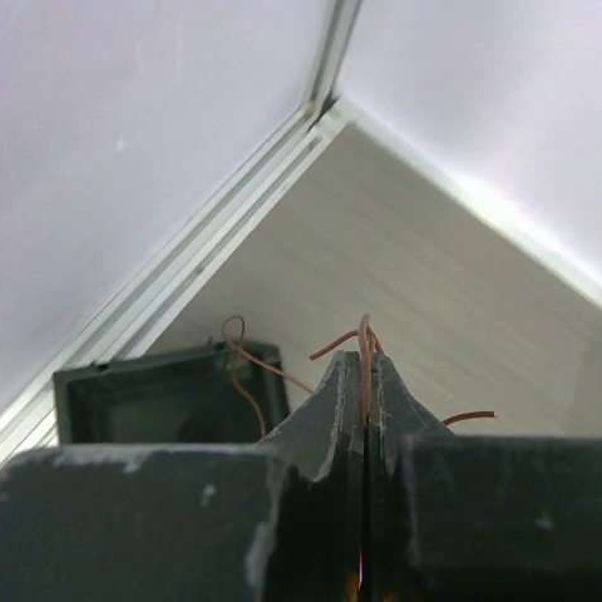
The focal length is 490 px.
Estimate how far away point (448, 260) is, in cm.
60.0
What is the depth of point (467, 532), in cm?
3.1
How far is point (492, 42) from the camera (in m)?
0.486
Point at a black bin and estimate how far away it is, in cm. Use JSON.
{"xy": [162, 390], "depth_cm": 45.6}
